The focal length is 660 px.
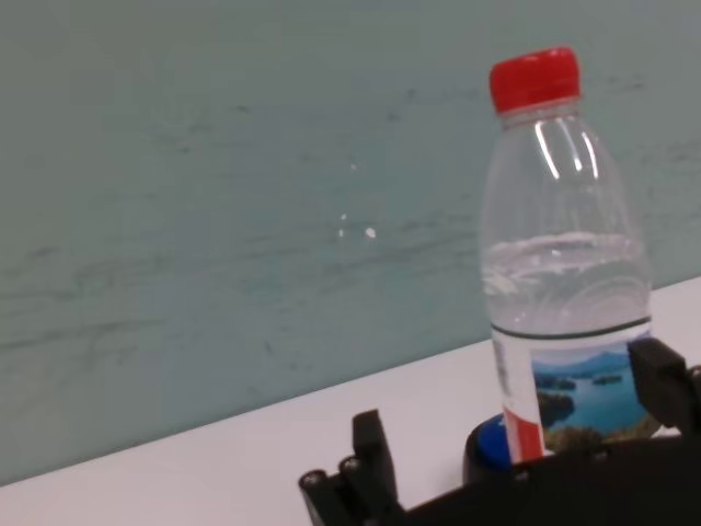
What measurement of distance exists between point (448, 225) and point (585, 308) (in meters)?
0.355

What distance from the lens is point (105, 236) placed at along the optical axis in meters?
0.489

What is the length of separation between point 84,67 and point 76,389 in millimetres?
235

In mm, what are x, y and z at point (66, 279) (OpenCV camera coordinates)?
(-213, 3, 484)

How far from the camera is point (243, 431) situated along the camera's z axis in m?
0.512

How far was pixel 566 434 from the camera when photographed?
9.81 inches

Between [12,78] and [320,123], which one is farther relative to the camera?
[320,123]

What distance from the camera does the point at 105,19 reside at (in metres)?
0.465

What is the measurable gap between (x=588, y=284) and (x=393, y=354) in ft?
1.185

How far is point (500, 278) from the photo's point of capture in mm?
252

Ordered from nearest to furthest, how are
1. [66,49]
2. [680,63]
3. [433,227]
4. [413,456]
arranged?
1. [413,456]
2. [66,49]
3. [433,227]
4. [680,63]

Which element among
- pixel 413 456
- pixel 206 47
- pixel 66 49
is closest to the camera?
pixel 413 456

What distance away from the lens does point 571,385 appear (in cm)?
24.3

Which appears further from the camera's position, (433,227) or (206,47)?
(433,227)

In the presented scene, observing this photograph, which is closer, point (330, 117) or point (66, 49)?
point (66, 49)

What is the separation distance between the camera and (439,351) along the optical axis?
0.605 meters

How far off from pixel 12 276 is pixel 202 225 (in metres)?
0.136

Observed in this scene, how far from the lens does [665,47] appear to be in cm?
63.9

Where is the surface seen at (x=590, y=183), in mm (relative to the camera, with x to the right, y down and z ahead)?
(85, -34, 242)

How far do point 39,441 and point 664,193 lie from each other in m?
0.608

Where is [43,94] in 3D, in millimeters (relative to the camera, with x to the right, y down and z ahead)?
(-218, -125, 460)

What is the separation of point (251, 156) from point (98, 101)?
115 mm

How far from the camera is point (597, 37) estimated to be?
2.000 ft
